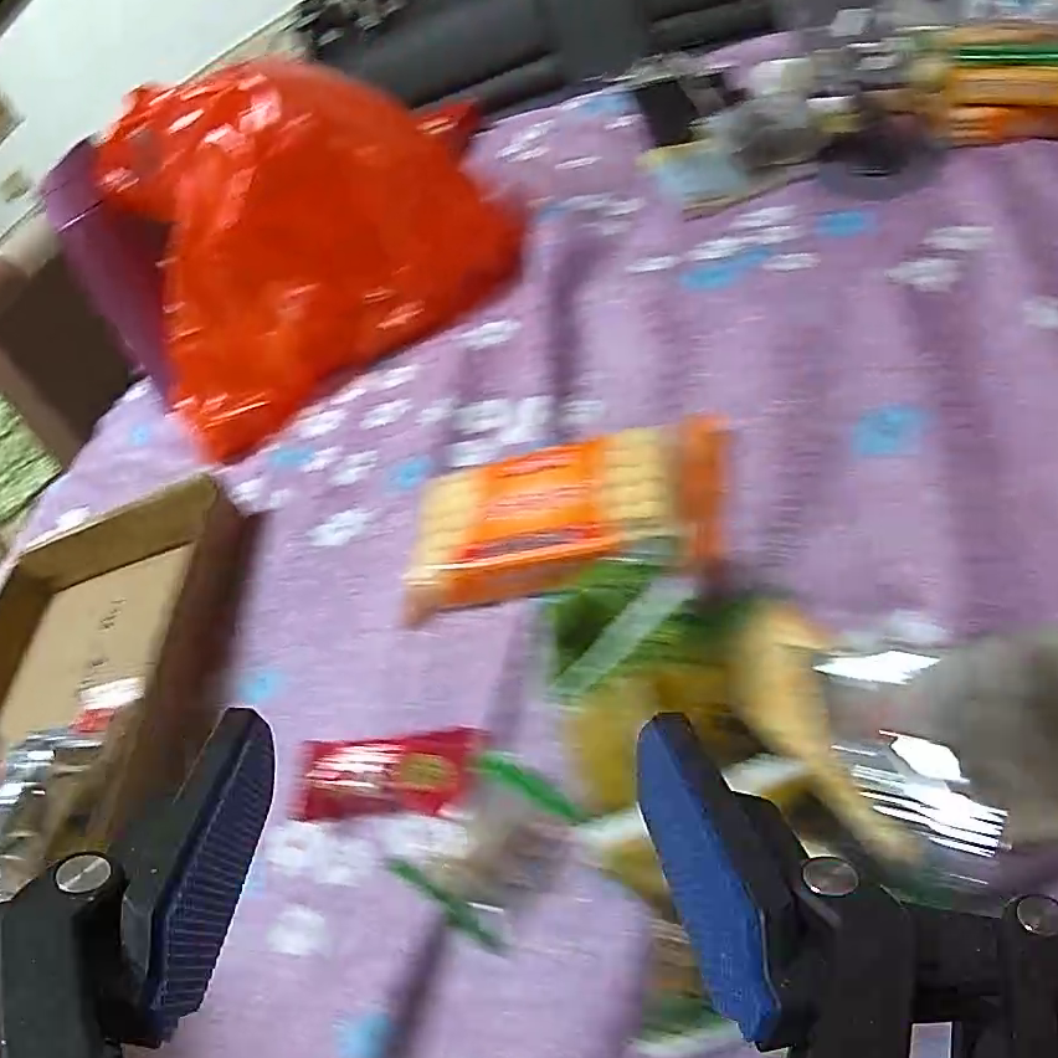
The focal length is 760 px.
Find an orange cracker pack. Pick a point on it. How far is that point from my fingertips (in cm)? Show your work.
Where the fingertips would meet: at (457, 733), depth ≈ 12.9 cm
Orange cracker pack: at (514, 527), depth ≈ 27.9 cm
Ahead = object depth - fingertip depth = 27.9 - 12.9 = 15.0 cm
Right of the fingertips ≈ 2.2 cm
Down from the fingertips ≈ -3.5 cm
Total distance = √(ahead² + right² + down²) = √(15.0² + 2.2² + (-3.5)²) = 15.6 cm
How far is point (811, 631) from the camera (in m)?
0.195
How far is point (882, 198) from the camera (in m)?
0.325
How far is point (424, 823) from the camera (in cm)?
23.6
